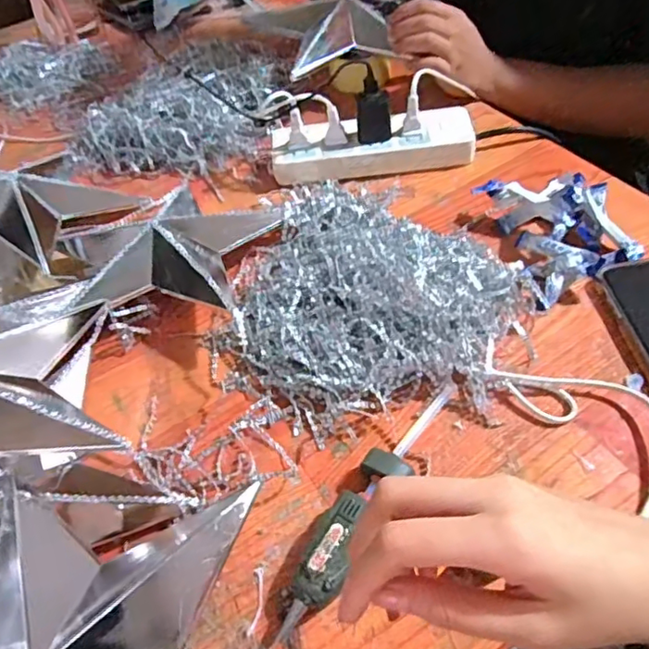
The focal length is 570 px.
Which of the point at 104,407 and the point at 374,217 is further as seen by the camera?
the point at 374,217

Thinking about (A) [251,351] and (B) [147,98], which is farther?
(B) [147,98]

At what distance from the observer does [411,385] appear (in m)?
0.454

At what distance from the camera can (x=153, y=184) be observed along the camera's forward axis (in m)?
0.694

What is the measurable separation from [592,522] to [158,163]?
64.4 cm

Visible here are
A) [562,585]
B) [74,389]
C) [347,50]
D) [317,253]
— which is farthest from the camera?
[347,50]

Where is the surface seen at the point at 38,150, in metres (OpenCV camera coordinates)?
(-0.386, -0.235, 0.780)

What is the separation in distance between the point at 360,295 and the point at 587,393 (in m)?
0.192

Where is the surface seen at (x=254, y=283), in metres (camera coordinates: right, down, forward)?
(-0.066, -0.038, 0.542)

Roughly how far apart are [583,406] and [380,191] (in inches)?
12.80

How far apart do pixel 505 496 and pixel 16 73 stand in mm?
962

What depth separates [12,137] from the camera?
812mm

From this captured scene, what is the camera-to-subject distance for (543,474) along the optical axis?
404 mm

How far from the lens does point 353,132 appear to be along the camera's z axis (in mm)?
653

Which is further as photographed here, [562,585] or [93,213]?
[93,213]

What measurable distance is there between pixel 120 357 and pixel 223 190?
254 millimetres

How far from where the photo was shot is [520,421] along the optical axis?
432 mm

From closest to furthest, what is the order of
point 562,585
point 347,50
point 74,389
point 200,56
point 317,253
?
point 562,585
point 74,389
point 317,253
point 347,50
point 200,56

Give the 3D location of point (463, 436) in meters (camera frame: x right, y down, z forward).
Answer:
(0.105, 0.085, 0.430)

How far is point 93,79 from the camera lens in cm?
88.8

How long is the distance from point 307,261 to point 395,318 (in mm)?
111

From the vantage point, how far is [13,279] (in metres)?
0.595

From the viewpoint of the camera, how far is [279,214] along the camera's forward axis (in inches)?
23.09
